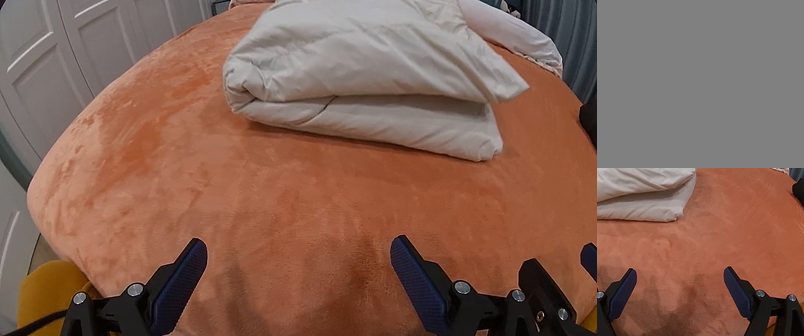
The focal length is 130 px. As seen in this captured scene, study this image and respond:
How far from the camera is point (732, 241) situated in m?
0.210

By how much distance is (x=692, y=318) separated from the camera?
5.13 inches

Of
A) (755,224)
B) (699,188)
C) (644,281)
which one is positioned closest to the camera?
(644,281)

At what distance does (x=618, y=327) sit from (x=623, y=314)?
0.062 ft

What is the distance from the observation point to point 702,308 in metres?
0.140

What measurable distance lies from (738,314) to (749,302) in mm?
81

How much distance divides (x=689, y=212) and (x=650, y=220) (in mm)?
79

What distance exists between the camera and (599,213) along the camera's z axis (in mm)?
165

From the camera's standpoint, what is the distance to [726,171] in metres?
0.444

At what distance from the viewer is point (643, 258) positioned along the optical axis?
16.2 centimetres

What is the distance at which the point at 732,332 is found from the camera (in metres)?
0.127

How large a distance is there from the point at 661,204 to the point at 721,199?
162mm

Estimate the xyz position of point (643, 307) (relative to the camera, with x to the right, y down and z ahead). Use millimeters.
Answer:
(-63, 68, 126)

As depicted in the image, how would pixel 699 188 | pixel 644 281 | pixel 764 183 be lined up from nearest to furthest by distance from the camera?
pixel 644 281
pixel 699 188
pixel 764 183

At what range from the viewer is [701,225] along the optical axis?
221 mm

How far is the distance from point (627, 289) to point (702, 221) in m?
0.178

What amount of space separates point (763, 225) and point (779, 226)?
5.9 cm

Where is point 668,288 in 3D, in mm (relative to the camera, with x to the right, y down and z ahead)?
(-38, 45, 147)

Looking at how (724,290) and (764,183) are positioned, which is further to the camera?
(764,183)

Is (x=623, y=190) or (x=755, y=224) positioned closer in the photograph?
(x=623, y=190)

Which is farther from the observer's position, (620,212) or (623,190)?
(620,212)

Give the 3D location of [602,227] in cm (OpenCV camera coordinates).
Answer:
(-18.0, -4.0, 17.6)

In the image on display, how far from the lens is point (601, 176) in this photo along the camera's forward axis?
12.6 centimetres
